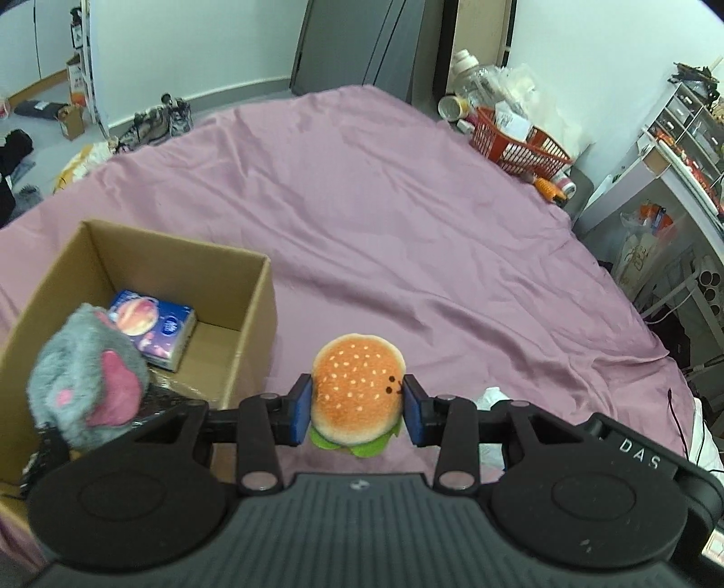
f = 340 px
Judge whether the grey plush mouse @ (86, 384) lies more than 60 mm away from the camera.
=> yes
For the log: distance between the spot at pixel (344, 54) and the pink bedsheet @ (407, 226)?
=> 116.8 cm
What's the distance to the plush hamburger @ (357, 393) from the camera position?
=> 12.6 cm
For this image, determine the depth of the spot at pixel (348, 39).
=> 103.0 cm
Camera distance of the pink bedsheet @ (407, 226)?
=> 36.2 cm
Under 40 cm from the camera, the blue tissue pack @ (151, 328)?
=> yes
